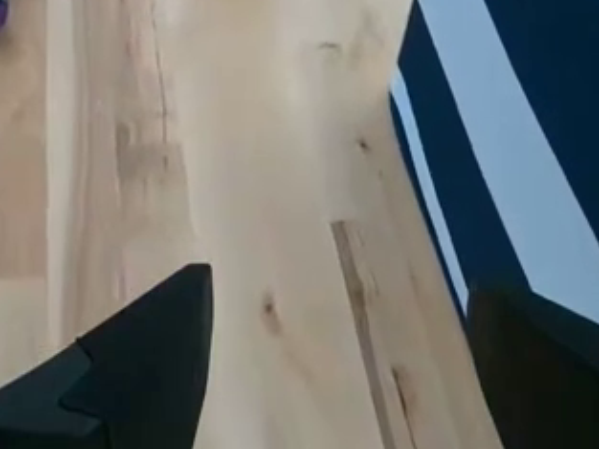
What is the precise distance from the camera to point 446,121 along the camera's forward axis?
37.4cm

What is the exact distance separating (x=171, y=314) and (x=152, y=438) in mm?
17

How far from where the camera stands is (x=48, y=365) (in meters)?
0.069

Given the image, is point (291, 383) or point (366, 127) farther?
point (366, 127)

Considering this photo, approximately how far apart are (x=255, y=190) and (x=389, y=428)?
171 millimetres

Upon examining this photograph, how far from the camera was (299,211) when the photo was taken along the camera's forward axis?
41.5 cm

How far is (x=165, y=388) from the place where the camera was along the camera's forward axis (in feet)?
0.252

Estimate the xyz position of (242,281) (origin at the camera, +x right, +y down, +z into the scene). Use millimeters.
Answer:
(-36, 35, 385)

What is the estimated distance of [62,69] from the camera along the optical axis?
1.409 ft

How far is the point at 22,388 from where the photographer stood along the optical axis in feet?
0.208

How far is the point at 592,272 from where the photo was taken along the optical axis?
10.29 inches

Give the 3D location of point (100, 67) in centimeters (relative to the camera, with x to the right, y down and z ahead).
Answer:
(-14.4, -11.3, 43.7)

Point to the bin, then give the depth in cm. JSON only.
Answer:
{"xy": [571, 128], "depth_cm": 25.6}

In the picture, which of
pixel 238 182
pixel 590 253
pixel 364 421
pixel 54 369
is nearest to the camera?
pixel 54 369

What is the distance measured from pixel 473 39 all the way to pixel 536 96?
0.221 ft

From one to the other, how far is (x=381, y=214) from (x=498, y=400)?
1.089 ft

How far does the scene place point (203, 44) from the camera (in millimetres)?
464

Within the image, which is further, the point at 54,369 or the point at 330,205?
the point at 330,205
